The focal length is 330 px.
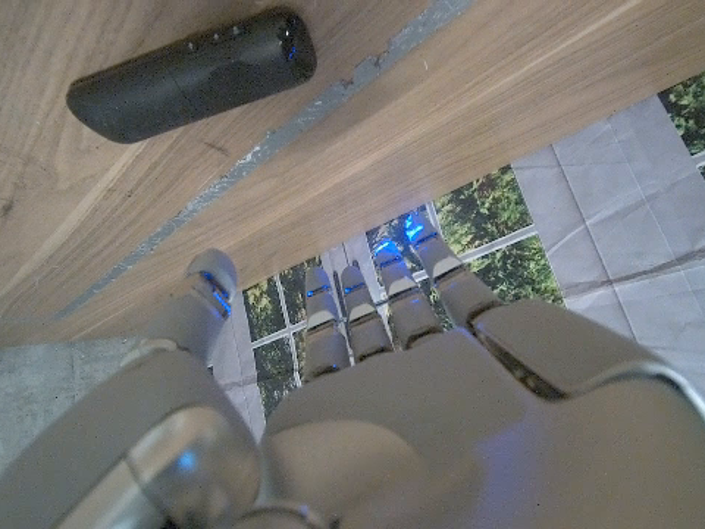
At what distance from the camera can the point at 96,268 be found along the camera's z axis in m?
0.421

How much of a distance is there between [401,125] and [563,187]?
222mm

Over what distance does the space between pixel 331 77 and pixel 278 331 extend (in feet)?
1.615

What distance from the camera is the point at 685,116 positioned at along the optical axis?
320 mm

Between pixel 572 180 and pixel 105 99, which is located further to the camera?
pixel 572 180

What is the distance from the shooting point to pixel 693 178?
311 millimetres

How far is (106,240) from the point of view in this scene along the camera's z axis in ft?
1.187

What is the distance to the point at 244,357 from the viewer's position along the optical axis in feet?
2.261

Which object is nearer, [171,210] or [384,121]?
[384,121]

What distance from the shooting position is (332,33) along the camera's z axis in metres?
0.192

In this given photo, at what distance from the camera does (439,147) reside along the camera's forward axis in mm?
337

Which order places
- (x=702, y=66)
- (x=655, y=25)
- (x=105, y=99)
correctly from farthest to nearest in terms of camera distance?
1. (x=702, y=66)
2. (x=655, y=25)
3. (x=105, y=99)

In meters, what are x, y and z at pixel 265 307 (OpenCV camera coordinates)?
(-0.174, 0.080, 0.662)

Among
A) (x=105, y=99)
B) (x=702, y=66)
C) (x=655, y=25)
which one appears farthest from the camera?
(x=702, y=66)

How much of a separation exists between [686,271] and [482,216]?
0.669 ft

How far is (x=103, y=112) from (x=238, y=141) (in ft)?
0.291

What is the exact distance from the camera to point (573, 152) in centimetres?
37.3

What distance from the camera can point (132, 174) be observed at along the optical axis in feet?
0.881

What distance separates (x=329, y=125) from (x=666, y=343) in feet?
1.215

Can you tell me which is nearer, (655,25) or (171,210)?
(655,25)

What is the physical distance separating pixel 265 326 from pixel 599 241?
557mm

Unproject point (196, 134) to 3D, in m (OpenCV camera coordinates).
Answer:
(-0.113, -0.086, 0.243)

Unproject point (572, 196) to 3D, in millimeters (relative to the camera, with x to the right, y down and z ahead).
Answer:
(251, -72, 369)
